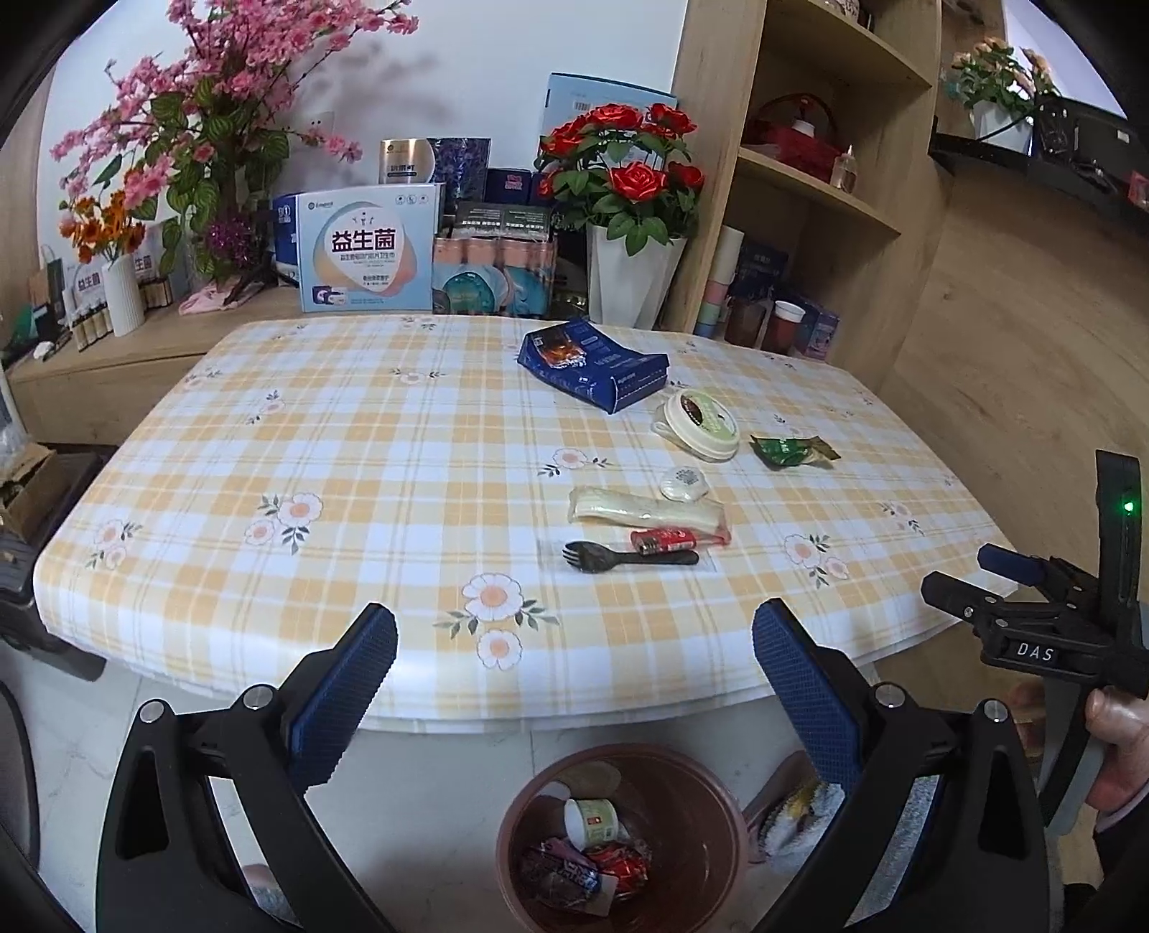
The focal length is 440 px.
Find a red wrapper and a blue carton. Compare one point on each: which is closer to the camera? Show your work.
Red wrapper: at (663, 540), depth ~ 32.5 cm
Blue carton: at (592, 365), depth ~ 53.3 cm
Depths: 32.5 < 53.3
Closer to the camera: red wrapper
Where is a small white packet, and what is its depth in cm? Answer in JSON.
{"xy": [684, 484], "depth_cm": 37.8}
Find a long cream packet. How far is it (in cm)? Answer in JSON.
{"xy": [642, 509], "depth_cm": 33.6}
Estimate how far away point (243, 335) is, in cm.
53.3
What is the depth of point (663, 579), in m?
0.310
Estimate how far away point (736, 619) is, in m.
0.290
